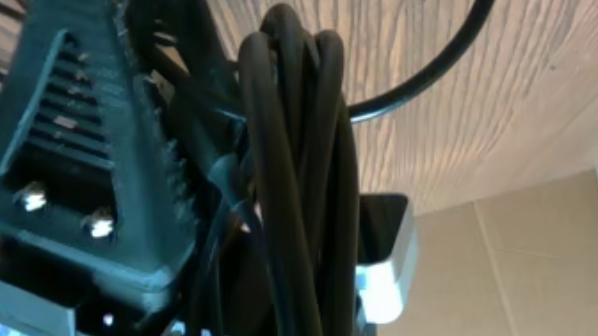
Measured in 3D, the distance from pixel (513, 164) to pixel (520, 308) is 30.3 centimetres.
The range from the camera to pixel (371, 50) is 35.0 centimetres.
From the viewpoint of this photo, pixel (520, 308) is 92.1 centimetres away.
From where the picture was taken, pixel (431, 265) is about 96.0 centimetres away.
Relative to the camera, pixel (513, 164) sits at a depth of 75.1 centimetres.
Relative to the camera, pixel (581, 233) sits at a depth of 93.8 centimetres.
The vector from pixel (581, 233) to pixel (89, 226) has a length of 94.5 centimetres.
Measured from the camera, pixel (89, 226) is 16.0 centimetres away.
